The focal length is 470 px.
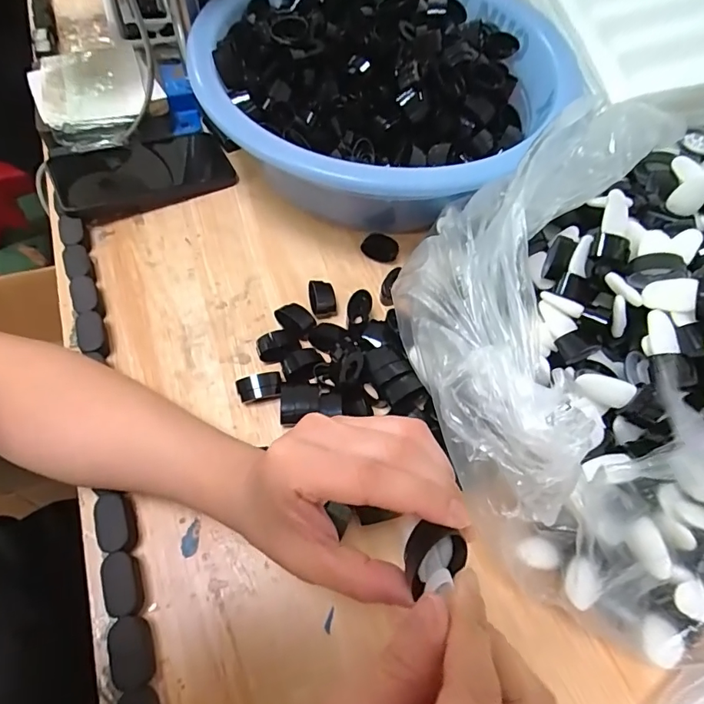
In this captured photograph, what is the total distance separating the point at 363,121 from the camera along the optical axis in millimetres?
448

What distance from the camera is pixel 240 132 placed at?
1.151 feet

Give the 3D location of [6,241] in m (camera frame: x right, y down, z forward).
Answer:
(-0.982, -0.314, 1.341)

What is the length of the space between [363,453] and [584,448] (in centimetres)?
10.3

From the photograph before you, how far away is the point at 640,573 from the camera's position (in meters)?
0.26

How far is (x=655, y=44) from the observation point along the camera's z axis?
0.45 metres

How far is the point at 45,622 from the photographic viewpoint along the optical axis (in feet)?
1.17

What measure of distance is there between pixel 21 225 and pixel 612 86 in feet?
4.82

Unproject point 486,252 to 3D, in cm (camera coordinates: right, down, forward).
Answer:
(8.0, -6.0, 28.3)

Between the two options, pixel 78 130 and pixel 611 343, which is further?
pixel 78 130

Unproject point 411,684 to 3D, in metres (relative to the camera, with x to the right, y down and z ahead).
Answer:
(0.020, 0.111, 0.158)

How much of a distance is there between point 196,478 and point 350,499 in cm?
10.9

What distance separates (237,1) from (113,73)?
0.508 ft

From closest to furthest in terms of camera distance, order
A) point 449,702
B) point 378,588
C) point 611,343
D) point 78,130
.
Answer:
point 449,702, point 378,588, point 611,343, point 78,130

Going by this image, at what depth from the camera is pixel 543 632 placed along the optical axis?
30.3cm

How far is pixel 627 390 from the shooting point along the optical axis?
0.987ft

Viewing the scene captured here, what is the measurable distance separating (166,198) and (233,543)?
33.8 cm

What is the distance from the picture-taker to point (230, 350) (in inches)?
15.34

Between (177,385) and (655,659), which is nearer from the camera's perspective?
(655,659)

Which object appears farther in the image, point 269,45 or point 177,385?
point 269,45

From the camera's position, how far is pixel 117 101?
479 millimetres

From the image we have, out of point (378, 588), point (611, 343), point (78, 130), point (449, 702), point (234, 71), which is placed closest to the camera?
point (449, 702)

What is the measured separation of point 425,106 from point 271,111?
14.5 centimetres
